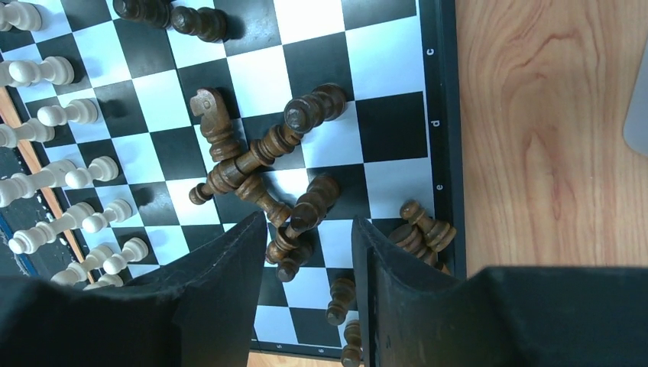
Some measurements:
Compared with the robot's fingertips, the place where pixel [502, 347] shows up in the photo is lower.
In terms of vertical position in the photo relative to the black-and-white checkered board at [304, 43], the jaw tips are further down.
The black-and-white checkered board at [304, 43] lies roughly 0.08 m from the fingertips.
